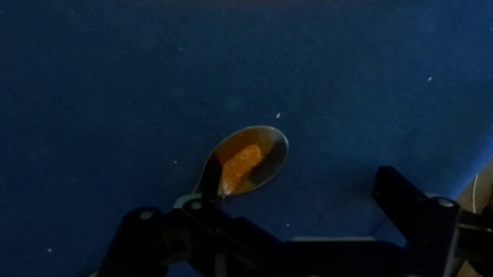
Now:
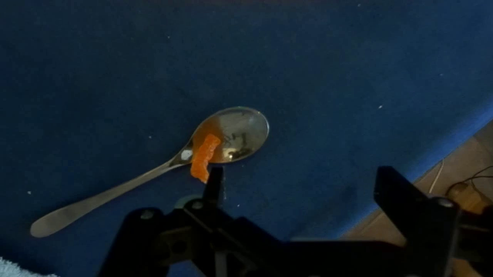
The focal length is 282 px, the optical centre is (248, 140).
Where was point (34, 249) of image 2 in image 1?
out of view
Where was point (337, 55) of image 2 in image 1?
[367, 33]
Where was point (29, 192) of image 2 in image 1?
[49, 250]
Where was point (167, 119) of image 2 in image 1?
[192, 139]
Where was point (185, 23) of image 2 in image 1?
[195, 32]
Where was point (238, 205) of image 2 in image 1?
[287, 225]
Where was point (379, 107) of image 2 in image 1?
[427, 81]
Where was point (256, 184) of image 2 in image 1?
[303, 196]
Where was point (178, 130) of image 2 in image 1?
[206, 149]
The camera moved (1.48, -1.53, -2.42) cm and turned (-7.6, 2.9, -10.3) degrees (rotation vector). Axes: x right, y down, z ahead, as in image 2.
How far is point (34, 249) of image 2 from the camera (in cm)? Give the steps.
In image 1: out of view, so can't triangulate
Estimated depth ≈ 20.7 cm
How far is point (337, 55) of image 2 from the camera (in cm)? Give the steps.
In image 1: (367, 33)
Lens distortion: small
Without the rotation = (367, 33) rotated by (7.6, -2.9, 10.3) degrees = (378, 14)
Disparity in x = 378 − 337 = 41 px
Pixels from centre = 378 − 248 = 130 px
Depth = (focal length × move right − pixels from centre × move ahead) / disparity = (282 × 1.48 − 130 × (-2.42)) / 41 = (417.36 − (-314.6)) / 41 = 731.96 / 41 = 17.9 cm
